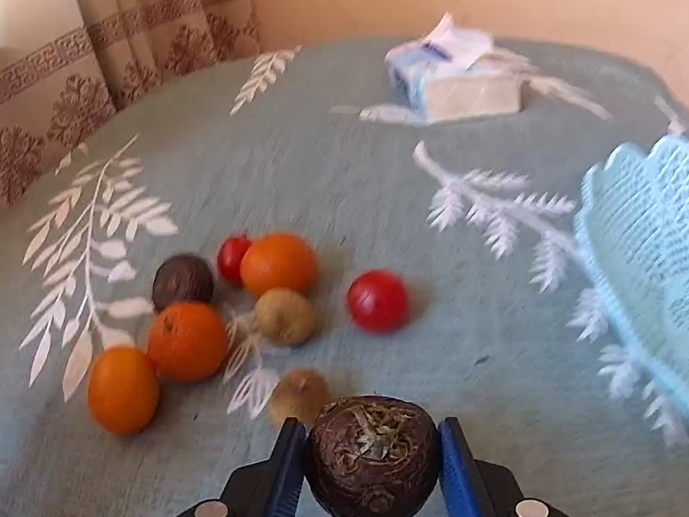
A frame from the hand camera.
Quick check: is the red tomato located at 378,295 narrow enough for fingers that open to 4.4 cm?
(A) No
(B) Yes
(B)
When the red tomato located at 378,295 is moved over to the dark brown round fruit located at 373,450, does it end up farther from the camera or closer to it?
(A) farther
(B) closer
(B)
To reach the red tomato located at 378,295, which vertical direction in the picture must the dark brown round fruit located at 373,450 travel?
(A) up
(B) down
(A)
